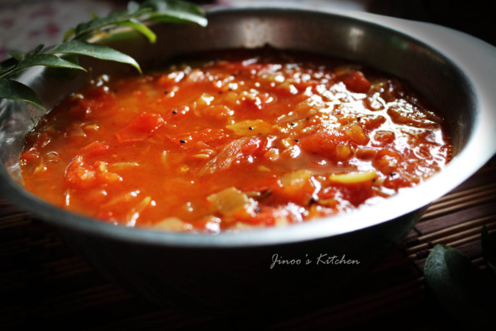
The actual length of the red tomato gravy near (234, 142) is close to 14.7 centimetres.
The image puts the chopped tomato piece near (141, 128) at a depth of 24.1 centimetres.
End to end, the green leaf near (93, 52) spans about 3.4 centimetres.
